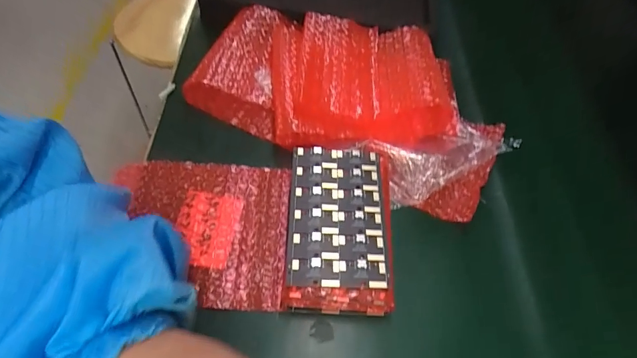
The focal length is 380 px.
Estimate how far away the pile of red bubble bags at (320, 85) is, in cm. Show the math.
Endpoints: (183, 85), (457, 118)
Physical size ~ 30.2 cm
Size in pixels = sqrt((457 - 183)**2 + (118 - 85)**2) = 276 px
Distance = focal length * physical size / size in pixels = 380 * 30.2 / 276 = 41.6 cm
